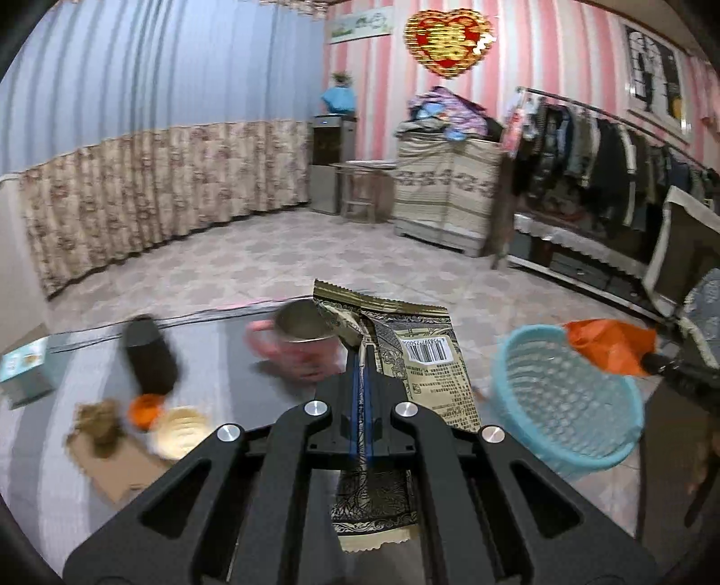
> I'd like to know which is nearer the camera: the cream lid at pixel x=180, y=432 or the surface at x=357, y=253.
cream lid at pixel x=180, y=432
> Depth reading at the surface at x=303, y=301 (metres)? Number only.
0.30
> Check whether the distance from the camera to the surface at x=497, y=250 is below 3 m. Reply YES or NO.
YES
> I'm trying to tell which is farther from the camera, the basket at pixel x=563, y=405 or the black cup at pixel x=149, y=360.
basket
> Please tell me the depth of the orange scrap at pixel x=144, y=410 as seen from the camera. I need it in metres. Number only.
0.20
